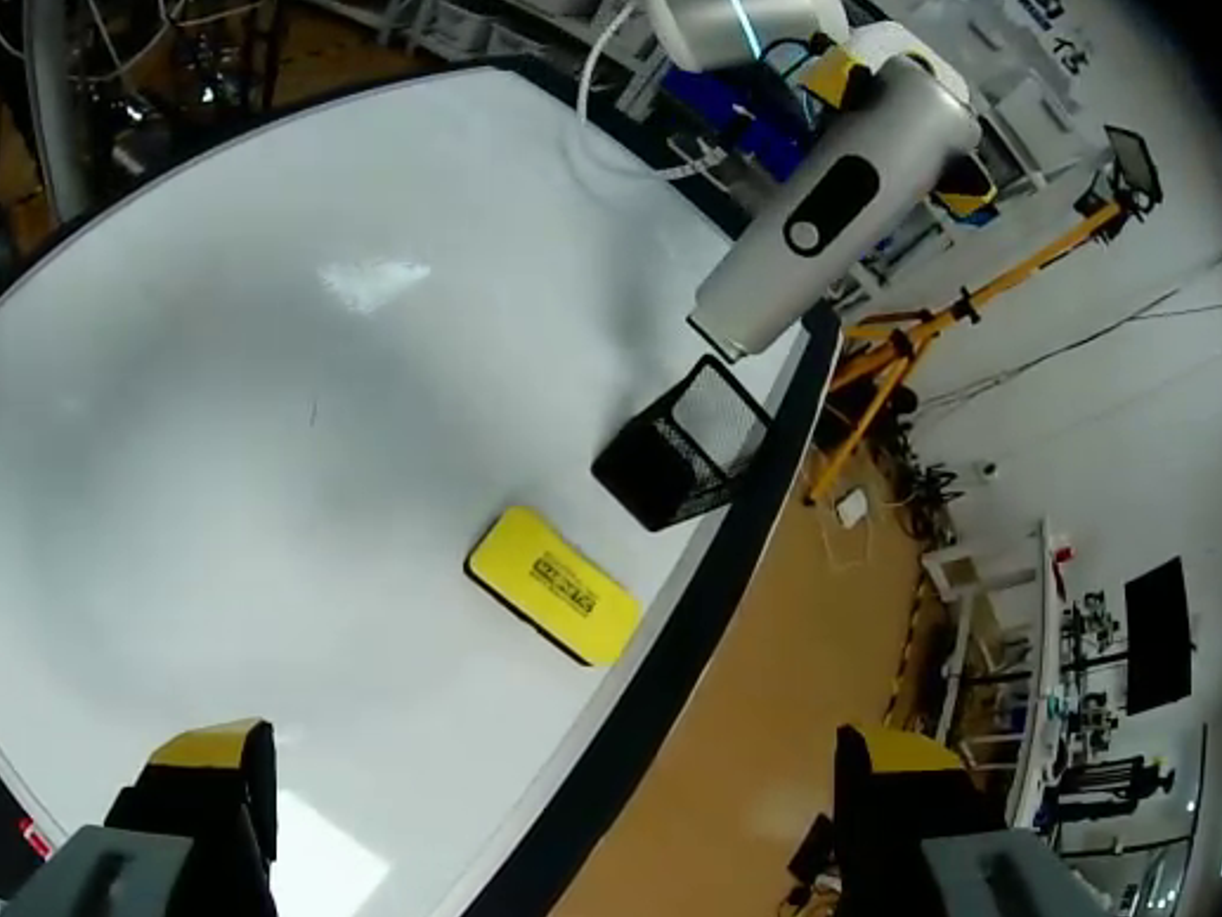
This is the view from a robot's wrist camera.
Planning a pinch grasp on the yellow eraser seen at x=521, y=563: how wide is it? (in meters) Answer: It measures about 0.052m.
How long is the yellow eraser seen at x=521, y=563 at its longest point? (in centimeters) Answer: Roughly 11.0cm.
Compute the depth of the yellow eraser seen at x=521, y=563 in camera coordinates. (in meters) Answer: 0.295m, roughly.
